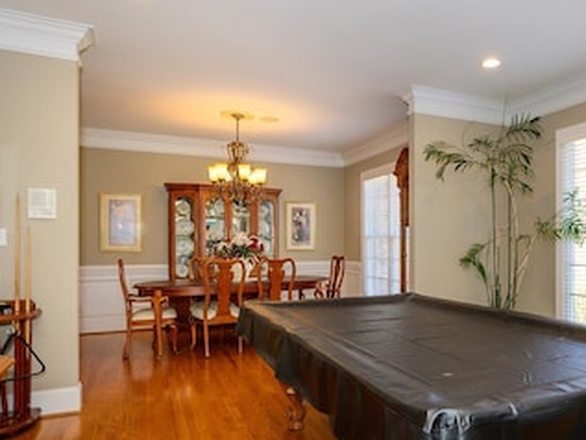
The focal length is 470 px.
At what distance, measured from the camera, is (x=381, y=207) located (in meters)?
6.58

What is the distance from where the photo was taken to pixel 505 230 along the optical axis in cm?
458

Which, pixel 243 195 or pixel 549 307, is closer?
pixel 549 307

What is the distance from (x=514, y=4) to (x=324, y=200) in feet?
16.9

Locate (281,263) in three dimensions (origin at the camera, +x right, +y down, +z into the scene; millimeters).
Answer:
(-60, 476, 5146)

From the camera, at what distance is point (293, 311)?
294 centimetres

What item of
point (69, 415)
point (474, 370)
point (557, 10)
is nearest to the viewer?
point (474, 370)

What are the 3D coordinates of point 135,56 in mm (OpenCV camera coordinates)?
(-1135, -1252, 4105)

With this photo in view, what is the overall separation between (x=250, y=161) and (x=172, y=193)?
1.20 meters

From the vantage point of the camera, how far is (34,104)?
11.9ft

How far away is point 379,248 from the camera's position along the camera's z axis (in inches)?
261

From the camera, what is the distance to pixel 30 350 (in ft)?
11.1

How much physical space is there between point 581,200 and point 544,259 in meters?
0.69

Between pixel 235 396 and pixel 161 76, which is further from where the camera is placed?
pixel 161 76

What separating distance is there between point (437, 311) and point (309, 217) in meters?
4.84

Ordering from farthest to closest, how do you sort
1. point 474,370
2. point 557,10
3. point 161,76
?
point 161,76
point 557,10
point 474,370

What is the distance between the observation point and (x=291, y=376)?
81.0 inches

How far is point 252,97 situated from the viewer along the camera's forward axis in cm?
496

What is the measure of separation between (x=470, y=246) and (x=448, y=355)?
9.93 ft

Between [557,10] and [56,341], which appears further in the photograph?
[56,341]

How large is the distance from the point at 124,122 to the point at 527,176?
4785 mm

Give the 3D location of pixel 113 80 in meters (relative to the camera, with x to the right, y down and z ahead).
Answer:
(-1.49, -1.22, 4.74)

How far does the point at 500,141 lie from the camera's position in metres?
4.57
